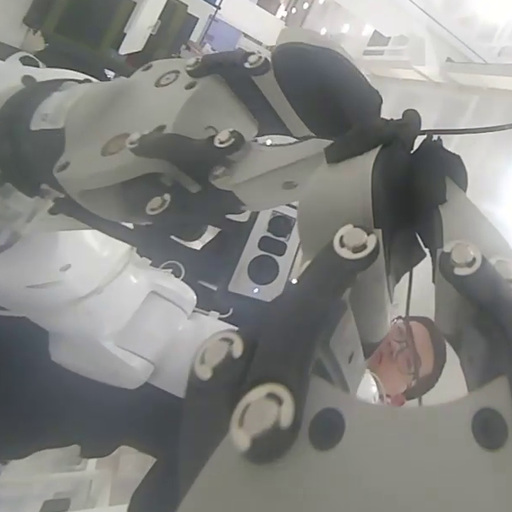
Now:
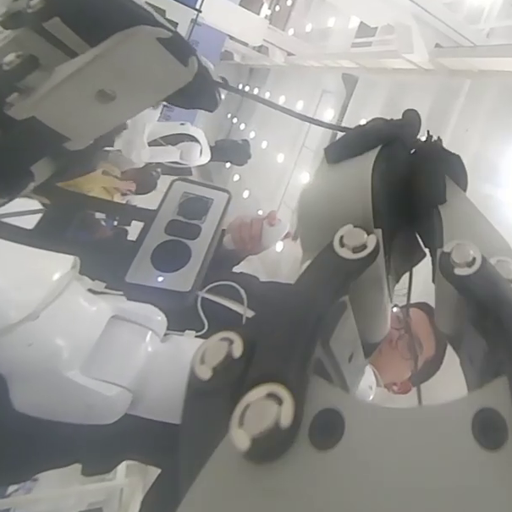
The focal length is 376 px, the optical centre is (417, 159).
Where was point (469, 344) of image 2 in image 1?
on the gripper
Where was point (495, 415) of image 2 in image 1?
on the gripper
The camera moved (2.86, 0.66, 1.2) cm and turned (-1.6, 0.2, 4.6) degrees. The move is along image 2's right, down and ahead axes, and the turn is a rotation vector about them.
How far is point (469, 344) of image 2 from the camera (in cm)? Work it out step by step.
In image 1: it moves with the camera, so can't triangulate
Estimated depth ≈ 8.7 cm
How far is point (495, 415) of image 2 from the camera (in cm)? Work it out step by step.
In image 1: it moves with the camera, so can't triangulate
Estimated depth ≈ 6.2 cm
